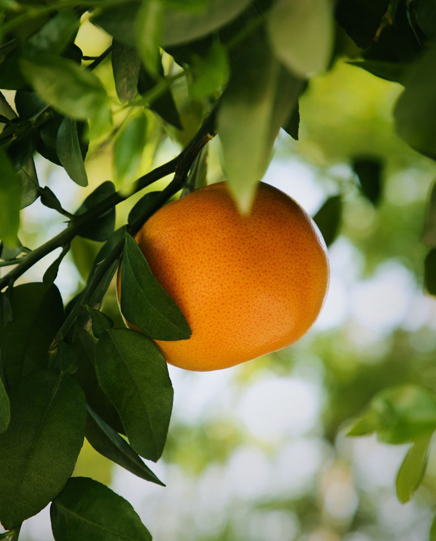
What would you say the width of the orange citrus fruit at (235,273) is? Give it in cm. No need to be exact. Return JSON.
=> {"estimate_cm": 9}
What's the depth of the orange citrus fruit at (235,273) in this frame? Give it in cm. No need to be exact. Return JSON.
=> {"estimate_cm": 36}
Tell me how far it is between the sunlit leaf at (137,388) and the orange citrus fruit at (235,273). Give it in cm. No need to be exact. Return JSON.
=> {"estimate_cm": 8}
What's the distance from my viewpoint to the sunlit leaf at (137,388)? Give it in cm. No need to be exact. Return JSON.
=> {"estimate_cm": 32}
